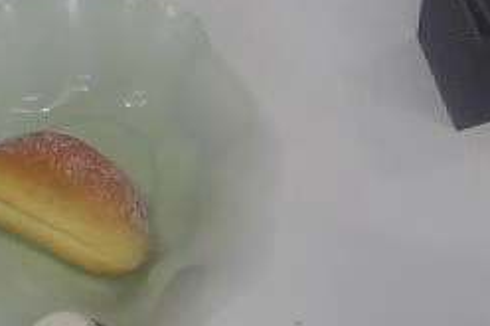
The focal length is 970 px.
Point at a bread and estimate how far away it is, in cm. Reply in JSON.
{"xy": [46, 186], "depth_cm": 51.9}
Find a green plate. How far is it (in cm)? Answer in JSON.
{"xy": [117, 72], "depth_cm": 59.5}
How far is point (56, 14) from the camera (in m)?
0.583
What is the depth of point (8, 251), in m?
0.561
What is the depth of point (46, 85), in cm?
60.0
